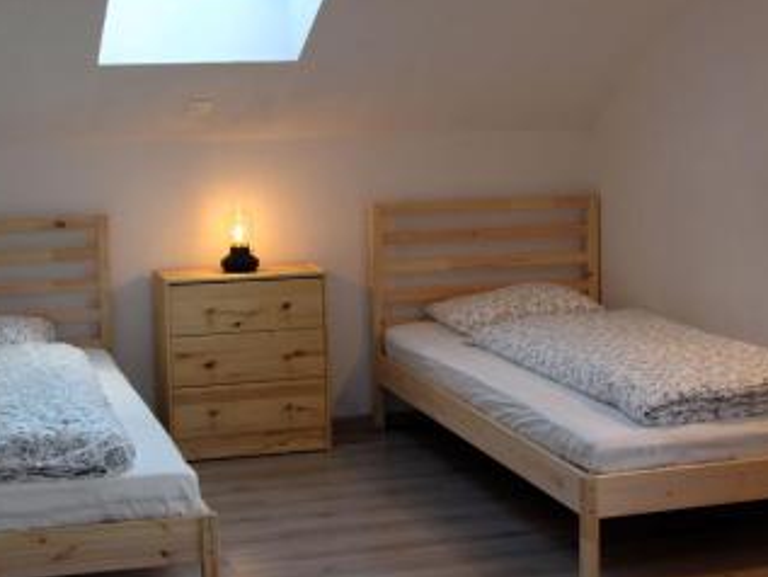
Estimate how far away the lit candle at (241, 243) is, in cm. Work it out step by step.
Edge pixels: (240, 210), (240, 274)
Real size ≈ 23.6 cm
Size in pixels = 274 - 210 = 64 px
Focal length ≈ 1380 px
Depth = focal length * real size / size in pixels = 1380 * 23.6 / 64 = 508.9 cm
